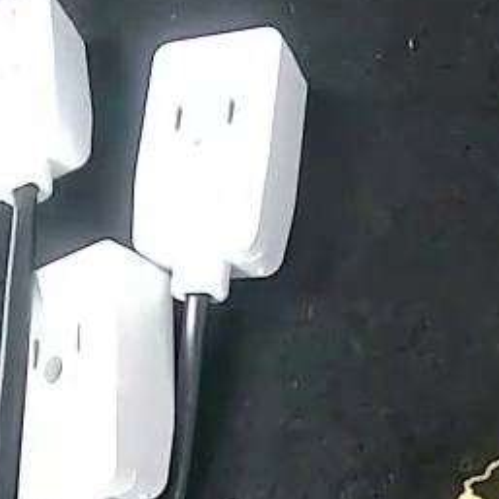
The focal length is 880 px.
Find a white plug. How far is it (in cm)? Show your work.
Position in the image: (226, 94)
Opposite edges: (205, 292), (231, 33)
Size in pixels = sqrt((231 - 205)^2 + (292 - 33)^2) = 260 px
True size ≈ 5.4 cm
Depth = focal length * true size / size in pixels = 880 * 5.4 / 260 = 18.3 cm
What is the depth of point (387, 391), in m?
0.167
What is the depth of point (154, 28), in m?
0.213
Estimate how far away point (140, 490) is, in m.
0.162
